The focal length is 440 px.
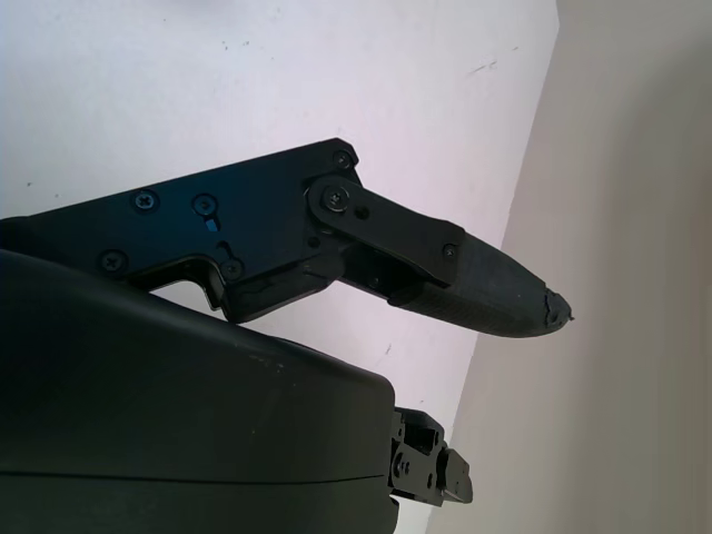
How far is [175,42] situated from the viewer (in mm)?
196

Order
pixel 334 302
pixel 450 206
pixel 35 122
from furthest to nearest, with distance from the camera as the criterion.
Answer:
pixel 450 206
pixel 334 302
pixel 35 122

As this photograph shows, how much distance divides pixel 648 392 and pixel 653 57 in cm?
48.2

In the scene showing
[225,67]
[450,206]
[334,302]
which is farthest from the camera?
[450,206]

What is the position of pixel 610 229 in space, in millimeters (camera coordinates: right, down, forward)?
(325, -51, 577)

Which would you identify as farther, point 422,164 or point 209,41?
point 422,164

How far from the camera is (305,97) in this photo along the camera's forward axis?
10.47 inches

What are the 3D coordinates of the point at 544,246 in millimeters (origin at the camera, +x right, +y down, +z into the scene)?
(245, -30, 595)

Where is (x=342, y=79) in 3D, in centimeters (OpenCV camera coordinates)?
(-1.6, -12.7, 29.3)

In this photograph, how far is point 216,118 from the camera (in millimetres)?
216

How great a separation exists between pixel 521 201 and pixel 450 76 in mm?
263

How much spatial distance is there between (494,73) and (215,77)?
396mm

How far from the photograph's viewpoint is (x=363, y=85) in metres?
0.312

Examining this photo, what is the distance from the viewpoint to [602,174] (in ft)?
1.983

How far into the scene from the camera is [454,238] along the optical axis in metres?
0.092

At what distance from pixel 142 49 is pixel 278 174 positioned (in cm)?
15.2

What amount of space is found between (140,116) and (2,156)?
0.054 metres

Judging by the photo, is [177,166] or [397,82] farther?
[397,82]

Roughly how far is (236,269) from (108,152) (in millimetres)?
141

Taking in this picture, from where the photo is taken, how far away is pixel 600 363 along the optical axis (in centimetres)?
53.0

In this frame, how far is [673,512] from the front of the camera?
0.464 meters

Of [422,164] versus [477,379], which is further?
[477,379]

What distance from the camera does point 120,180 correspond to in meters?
0.181
